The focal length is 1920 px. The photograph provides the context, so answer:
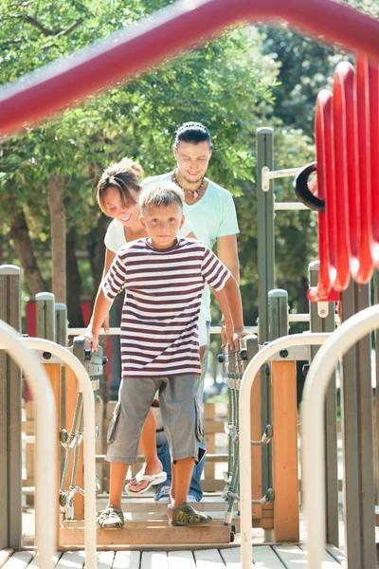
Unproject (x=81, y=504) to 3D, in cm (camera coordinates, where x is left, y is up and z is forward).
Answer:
(55, -112, 977)

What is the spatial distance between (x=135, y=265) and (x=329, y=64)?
1383 inches

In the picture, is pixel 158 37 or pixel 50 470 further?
pixel 50 470

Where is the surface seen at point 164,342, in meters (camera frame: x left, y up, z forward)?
(0.10, -0.23, 7.52)

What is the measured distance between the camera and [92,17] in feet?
60.1

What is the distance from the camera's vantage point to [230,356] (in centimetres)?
828

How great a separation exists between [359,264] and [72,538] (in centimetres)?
403

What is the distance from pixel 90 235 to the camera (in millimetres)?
33000

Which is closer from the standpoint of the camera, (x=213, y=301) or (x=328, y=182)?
(x=328, y=182)

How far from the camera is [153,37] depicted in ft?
9.10

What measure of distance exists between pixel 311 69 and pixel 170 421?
35.1 metres

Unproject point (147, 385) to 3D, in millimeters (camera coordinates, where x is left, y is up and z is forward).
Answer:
(167, -400, 7609)

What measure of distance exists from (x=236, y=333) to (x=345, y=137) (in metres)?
3.46

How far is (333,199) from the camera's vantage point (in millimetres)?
4707

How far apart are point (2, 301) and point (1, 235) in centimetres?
2661

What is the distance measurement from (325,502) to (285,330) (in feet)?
3.84

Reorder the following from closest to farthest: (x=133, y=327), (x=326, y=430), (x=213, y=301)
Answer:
(x=133, y=327) → (x=326, y=430) → (x=213, y=301)

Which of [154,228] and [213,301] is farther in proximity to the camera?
[213,301]

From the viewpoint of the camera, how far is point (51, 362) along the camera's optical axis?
8.31 m

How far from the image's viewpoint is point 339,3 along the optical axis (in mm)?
2775

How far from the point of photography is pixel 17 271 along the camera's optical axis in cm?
838

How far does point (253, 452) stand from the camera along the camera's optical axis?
954cm

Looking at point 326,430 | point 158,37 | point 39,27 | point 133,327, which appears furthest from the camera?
point 39,27
